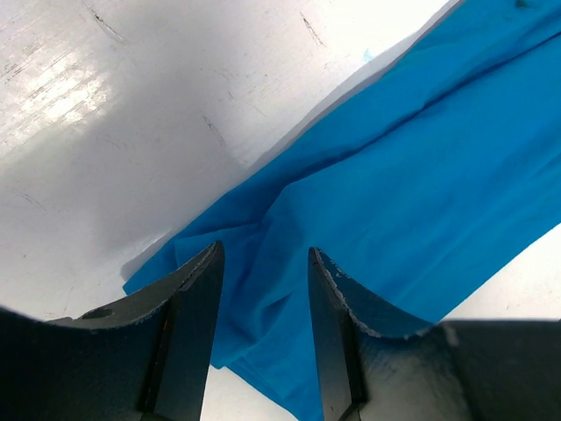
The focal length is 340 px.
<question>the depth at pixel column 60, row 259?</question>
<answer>6.0 in</answer>
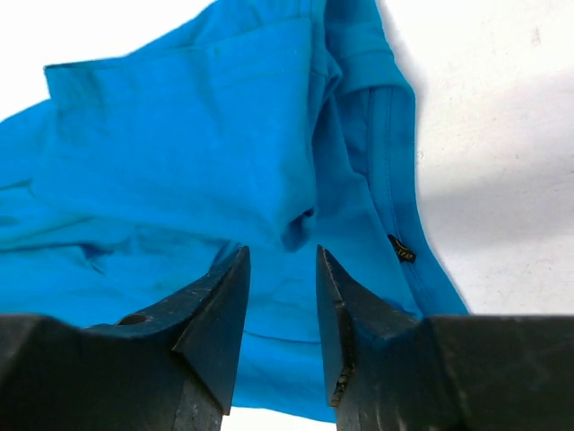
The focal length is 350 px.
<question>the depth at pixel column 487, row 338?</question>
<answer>1.3 in</answer>
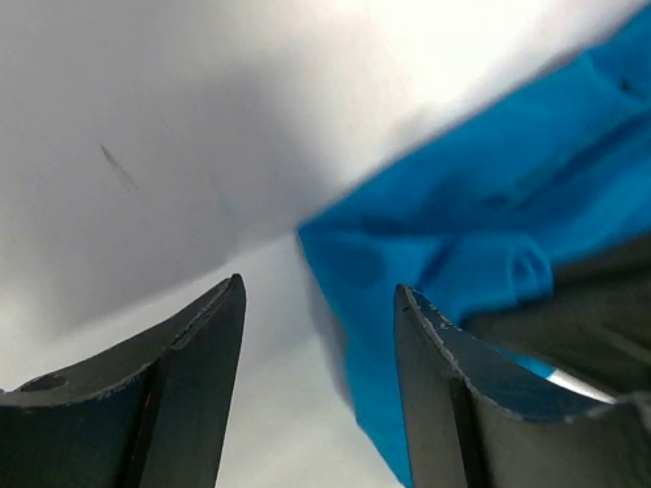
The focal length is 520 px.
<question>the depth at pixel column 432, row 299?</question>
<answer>6.5 in</answer>
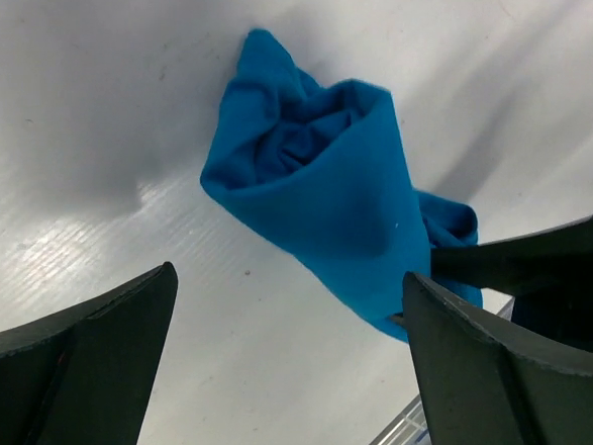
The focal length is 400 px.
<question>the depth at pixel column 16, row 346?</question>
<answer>2.9 in</answer>
